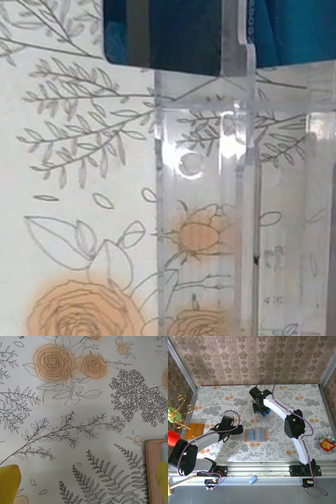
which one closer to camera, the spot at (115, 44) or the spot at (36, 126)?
It's the spot at (115, 44).
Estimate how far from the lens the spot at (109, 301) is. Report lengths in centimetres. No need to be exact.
Roughly 18cm from the viewpoint.
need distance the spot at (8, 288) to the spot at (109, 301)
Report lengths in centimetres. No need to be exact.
Somewhere around 4cm.
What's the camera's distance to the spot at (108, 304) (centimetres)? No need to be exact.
Looks like 18cm.
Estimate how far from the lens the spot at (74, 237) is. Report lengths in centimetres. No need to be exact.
Roughly 18cm from the viewpoint.
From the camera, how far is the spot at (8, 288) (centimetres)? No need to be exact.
Approximately 19cm.
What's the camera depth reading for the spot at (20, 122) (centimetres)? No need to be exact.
The camera is 18cm from the spot at (20, 122).
